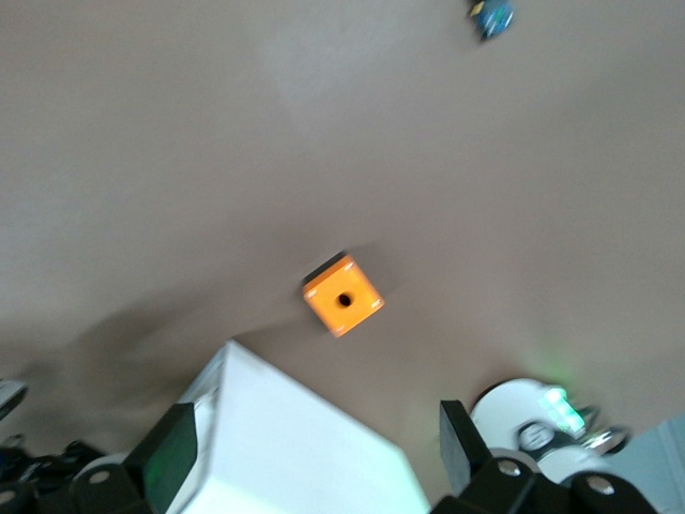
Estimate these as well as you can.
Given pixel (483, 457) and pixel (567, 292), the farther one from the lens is pixel (567, 292).
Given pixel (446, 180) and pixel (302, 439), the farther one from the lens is pixel (446, 180).
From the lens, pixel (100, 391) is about 59.9 cm away.
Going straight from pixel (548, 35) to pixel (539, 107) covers 9.0 cm.
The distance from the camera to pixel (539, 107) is 57.3 cm.
